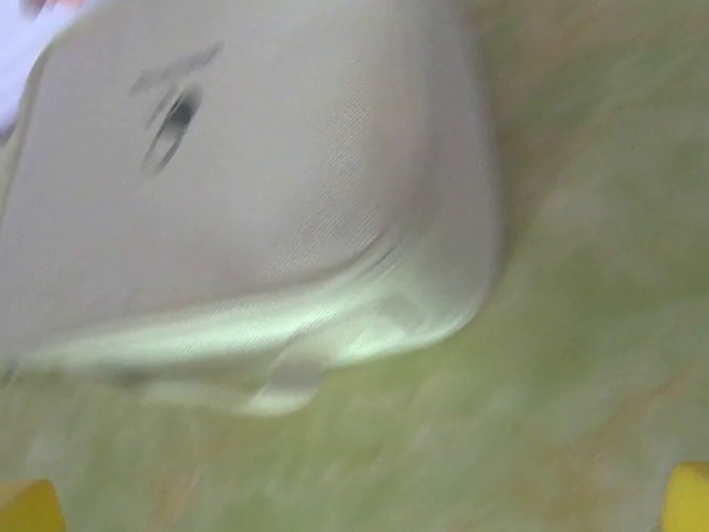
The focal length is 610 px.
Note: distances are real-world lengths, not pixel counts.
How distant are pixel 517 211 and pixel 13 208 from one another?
265 mm

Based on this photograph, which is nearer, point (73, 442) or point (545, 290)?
point (545, 290)

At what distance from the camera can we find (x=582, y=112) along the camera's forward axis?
29.0cm

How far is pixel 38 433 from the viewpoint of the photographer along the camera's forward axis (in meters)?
0.387

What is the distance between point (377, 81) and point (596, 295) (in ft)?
0.417

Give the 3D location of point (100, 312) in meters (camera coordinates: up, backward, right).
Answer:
(-0.020, -0.261, -0.110)

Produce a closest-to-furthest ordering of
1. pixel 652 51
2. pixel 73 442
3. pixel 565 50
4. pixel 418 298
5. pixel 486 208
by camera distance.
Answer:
pixel 418 298 < pixel 486 208 < pixel 652 51 < pixel 565 50 < pixel 73 442

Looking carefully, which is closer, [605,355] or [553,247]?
[605,355]

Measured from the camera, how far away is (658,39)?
28.5 cm

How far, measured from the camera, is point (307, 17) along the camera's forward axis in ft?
0.870

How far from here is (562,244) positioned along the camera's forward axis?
0.270m

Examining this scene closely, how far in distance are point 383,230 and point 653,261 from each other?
12.3 cm

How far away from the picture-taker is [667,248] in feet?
0.815

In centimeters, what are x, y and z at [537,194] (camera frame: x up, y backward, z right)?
(3.4, -28.5, 8.6)

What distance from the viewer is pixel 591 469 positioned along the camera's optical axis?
23.2 cm

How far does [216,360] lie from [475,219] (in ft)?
0.401

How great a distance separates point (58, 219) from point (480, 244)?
0.207m

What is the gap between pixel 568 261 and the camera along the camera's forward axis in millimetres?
266

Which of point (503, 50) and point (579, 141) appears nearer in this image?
point (579, 141)

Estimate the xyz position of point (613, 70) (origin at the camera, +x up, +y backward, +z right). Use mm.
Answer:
(94, -290, 125)

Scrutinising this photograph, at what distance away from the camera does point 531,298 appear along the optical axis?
267 millimetres

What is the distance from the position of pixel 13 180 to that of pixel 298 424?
0.209 m

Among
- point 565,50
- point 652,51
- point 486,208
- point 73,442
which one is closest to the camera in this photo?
point 486,208
